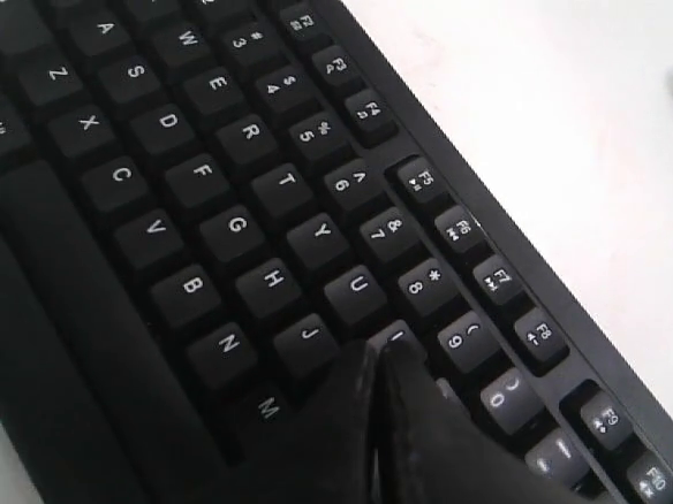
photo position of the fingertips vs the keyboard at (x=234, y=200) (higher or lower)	lower
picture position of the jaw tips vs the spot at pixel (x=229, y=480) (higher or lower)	higher
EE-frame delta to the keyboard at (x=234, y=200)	3.9 centimetres left, 3.1 centimetres up, 5.7 centimetres forward
